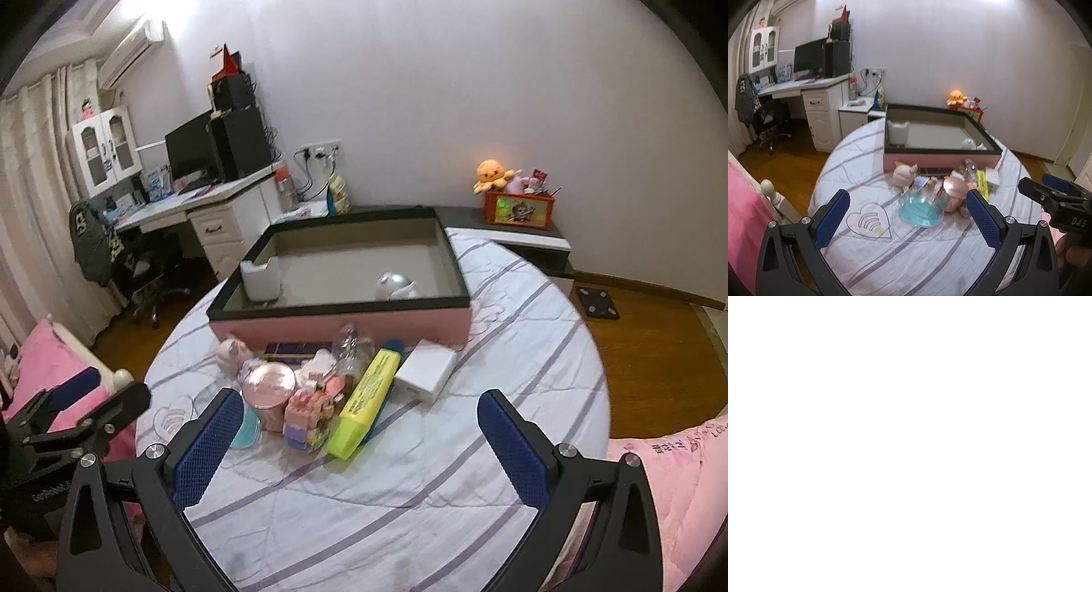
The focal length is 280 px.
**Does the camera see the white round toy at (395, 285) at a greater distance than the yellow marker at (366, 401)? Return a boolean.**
true

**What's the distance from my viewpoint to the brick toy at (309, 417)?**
18.9 centimetres

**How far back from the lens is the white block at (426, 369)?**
23.3 centimetres

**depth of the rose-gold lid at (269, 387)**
20.7 centimetres

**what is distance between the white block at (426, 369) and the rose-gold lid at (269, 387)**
13.1 centimetres

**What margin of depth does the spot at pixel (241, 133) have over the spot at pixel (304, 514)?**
94.9 centimetres

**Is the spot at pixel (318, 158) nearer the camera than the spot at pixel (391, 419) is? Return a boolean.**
false

